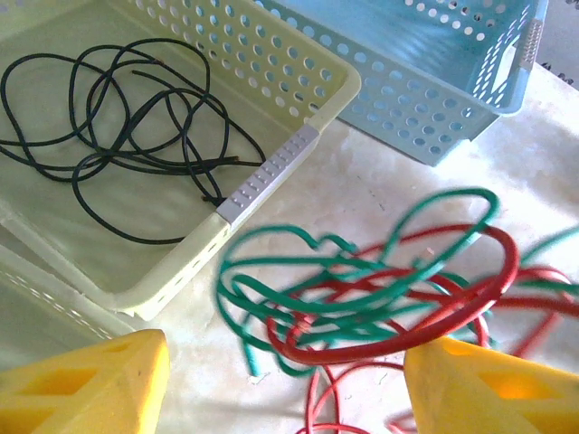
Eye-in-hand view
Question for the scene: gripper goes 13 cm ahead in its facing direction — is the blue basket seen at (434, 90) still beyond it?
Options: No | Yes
Yes

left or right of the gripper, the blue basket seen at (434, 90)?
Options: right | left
right

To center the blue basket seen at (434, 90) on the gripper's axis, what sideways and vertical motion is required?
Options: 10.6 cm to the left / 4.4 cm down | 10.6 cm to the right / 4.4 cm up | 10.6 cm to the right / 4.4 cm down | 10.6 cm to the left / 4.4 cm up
10.6 cm to the right / 4.4 cm up

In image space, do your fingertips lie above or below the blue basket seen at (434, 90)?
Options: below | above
below

